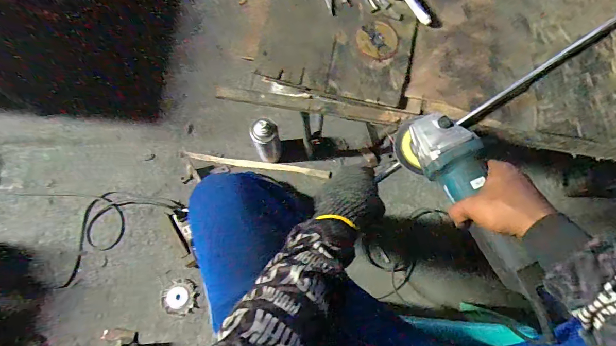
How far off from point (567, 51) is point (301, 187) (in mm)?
609

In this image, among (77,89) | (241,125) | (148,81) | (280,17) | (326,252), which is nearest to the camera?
(326,252)

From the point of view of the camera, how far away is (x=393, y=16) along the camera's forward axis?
0.568 meters

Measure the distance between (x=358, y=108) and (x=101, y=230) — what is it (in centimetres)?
72.2

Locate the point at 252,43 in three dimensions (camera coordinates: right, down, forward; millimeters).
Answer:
(-86, -198, 525)

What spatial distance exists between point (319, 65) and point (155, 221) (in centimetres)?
61.1

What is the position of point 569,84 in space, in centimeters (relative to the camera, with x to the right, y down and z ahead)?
(42.5, -14.4, 55.7)

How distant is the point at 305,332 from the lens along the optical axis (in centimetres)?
32.3

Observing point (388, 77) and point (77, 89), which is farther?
point (77, 89)

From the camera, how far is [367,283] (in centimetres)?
82.2

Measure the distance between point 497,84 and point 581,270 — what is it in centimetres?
34.6

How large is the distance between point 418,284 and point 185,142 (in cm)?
70.2

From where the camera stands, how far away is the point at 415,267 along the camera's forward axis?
857mm

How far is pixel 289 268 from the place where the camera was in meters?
0.362

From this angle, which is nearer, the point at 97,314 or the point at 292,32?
the point at 292,32

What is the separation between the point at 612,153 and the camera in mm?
531

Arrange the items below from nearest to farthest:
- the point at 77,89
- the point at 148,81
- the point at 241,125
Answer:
the point at 77,89
the point at 148,81
the point at 241,125

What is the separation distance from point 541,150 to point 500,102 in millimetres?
98

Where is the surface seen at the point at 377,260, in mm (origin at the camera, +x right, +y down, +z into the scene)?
(172, 216, 847)

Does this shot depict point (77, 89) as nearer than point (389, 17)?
No

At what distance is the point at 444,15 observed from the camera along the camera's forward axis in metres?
0.580

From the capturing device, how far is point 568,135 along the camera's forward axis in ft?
1.757

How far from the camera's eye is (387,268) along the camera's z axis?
33.29 inches
